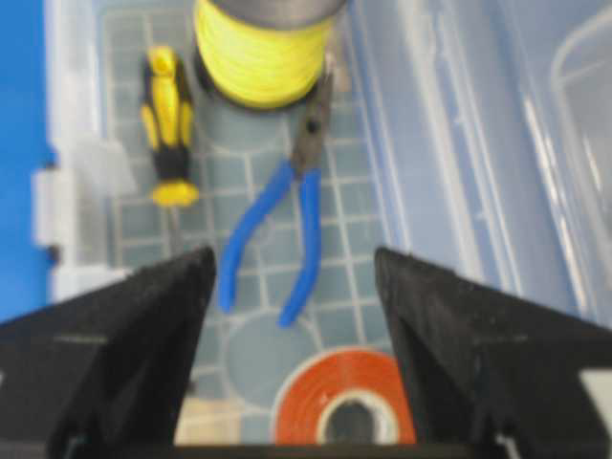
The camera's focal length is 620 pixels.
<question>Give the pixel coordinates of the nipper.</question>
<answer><310, 212></answer>
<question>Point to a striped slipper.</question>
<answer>Not in view.</answer>
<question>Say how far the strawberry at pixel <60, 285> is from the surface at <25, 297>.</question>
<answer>Can't see any strawberry.</answer>
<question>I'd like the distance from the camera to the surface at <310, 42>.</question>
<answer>0.312 metres.</answer>
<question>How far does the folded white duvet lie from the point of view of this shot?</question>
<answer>Not in view.</answer>
